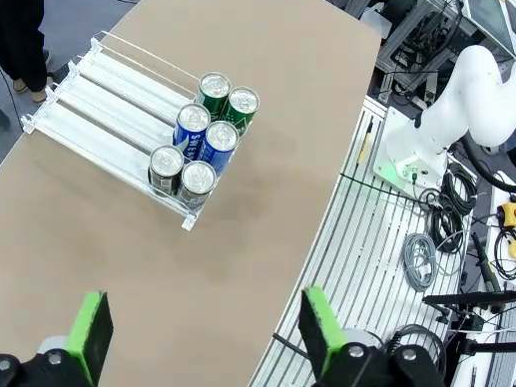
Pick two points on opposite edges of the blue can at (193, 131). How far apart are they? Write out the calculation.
Physical size ≈ 4.7 cm
Endpoints: (176, 126), (205, 135)
Size in pixels = √((205 − 176)² + (135 − 126)²) = 30 px
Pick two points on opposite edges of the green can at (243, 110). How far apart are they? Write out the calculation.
Physical size ≈ 4.6 cm
Endpoints: (228, 102), (252, 115)
Size in pixels = √((252 − 228)² + (115 − 102)²) = 27 px
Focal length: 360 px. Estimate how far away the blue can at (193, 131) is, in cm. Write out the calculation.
Distance = focal length × physical size / size in pixels = 360 × 4.7 / 30 = 56.4 cm
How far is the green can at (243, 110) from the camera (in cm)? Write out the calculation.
Distance = focal length × physical size / size in pixels = 360 × 4.6 / 27 = 61.3 cm
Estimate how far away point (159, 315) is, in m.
0.581
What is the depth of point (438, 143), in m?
0.765
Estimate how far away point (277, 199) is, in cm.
68.3
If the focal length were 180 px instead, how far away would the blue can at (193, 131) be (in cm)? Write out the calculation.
Distance = focal length × physical size / size in pixels = 180 × 4.7 / 30 = 28.2 cm
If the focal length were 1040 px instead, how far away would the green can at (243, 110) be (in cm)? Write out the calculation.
Distance = focal length × physical size / size in pixels = 1040 × 4.6 / 27 = 177.2 cm
